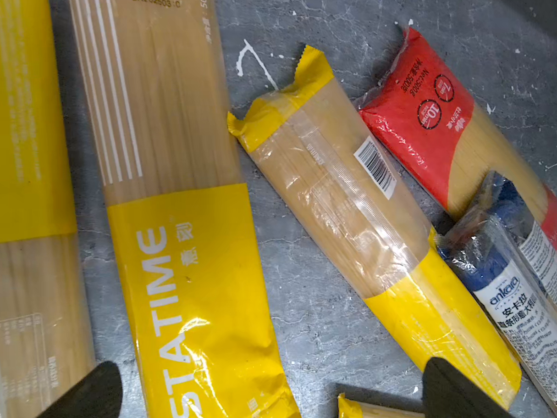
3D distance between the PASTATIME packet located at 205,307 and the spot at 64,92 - 0.143m
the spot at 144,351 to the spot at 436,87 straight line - 0.260m
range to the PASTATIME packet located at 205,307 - 0.170m
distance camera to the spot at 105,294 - 0.181m
